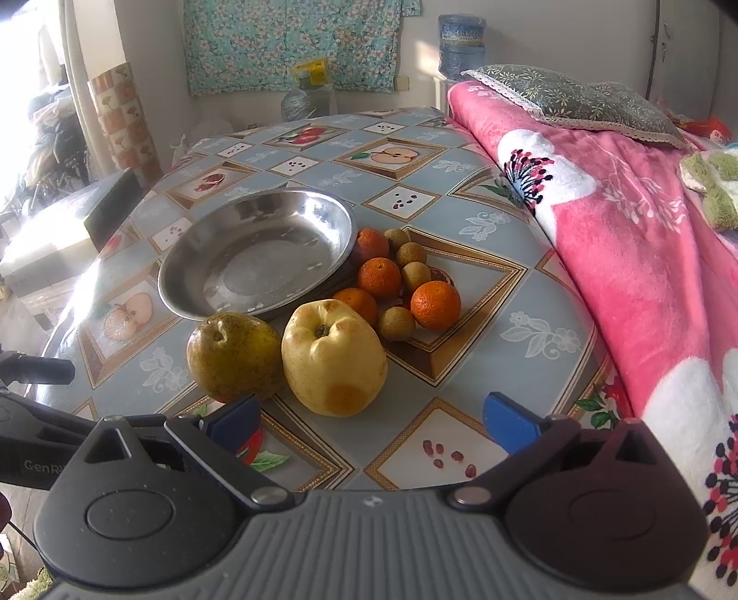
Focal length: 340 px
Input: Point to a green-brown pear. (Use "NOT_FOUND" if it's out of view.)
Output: <234, 356>
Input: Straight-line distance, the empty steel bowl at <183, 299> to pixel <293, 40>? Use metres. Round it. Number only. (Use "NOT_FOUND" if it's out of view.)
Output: 1.85
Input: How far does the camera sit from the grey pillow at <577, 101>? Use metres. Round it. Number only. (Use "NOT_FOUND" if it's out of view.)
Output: 0.45
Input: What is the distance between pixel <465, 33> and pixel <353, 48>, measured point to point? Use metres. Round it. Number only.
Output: 0.61
